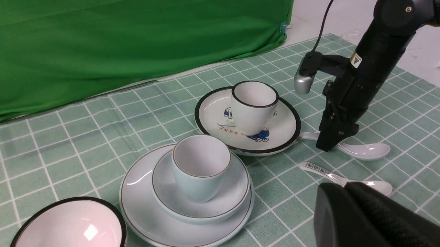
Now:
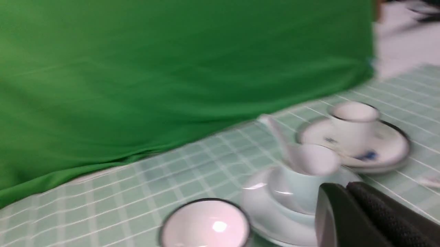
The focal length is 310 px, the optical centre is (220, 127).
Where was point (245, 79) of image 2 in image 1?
[143, 33]
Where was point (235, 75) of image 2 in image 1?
[130, 26]
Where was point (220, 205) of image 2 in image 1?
[94, 206]
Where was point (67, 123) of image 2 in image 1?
out of view
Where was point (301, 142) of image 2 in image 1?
[199, 118]
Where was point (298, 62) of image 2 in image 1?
[206, 19]
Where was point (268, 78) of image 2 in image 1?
[171, 33]
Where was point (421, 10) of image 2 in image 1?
out of view
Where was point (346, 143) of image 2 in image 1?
[242, 123]
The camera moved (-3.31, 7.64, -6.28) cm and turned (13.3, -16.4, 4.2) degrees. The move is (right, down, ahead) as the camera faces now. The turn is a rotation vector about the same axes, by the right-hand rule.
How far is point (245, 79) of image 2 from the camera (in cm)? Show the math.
Match in image 1: (143, 33)
Lens distortion: small
Without the rotation = (143, 33) rotated by (-13.3, 16.4, -4.2) degrees = (231, 112)
Shift in y = 112 - 79 = 33 px
Pixels from centre = 112 - 127 = -15 px
Depth = (focal length * move down - pixels from centre * move ahead) / shift = (310 * 7.64 - (-15) * (-6.28)) / 33 = (2368.4 - 94.2) / 33 = 2274.2 / 33 = 68.9 cm
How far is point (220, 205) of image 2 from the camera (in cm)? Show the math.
Match in image 1: (94, 206)
Lens distortion: small
Without the rotation = (94, 206) rotated by (-13.3, 16.4, -4.2) degrees = (191, 287)
Shift in y = 287 - 205 = 82 px
Pixels from centre = 287 - 127 = 160 px
Depth = (focal length * move down - pixels from centre * move ahead) / shift = (310 * 7.64 - 160 * (-6.28)) / 82 = (2368.4 - (-1004.8)) / 82 = 3373.2 / 82 = 41.1 cm
